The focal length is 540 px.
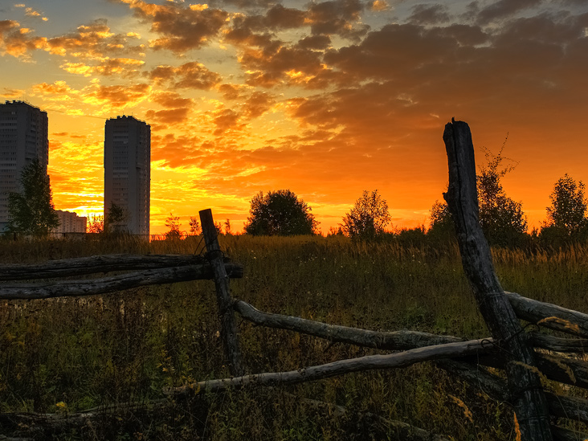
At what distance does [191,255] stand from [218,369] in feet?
3.73

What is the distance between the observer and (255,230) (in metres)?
47.3

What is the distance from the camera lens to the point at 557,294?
8.73 metres

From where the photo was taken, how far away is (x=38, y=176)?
42796 mm

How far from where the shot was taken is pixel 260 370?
530cm

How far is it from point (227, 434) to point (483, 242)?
89.1 inches

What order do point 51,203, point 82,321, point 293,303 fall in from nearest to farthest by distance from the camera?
1. point 82,321
2. point 293,303
3. point 51,203

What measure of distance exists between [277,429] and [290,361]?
1.37 m

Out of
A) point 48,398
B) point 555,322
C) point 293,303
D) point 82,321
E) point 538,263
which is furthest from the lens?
point 538,263

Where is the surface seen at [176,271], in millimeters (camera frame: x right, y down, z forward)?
(-1099, 484, 5493)

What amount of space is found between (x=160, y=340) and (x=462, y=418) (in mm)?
3667

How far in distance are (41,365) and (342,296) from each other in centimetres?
512

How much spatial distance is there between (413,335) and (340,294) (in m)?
6.12

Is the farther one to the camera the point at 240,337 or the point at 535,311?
the point at 240,337

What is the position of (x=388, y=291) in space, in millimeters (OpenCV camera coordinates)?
(1810, 1346, 10155)

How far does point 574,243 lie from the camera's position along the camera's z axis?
1355 centimetres

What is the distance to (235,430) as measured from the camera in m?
3.78

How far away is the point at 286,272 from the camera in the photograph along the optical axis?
12.0 meters

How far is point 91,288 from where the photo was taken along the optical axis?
17.0 feet

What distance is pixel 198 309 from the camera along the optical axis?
7728 millimetres

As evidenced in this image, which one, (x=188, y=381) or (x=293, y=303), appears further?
(x=293, y=303)

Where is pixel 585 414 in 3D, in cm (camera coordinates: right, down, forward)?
(164, 111, 288)

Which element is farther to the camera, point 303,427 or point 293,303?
point 293,303
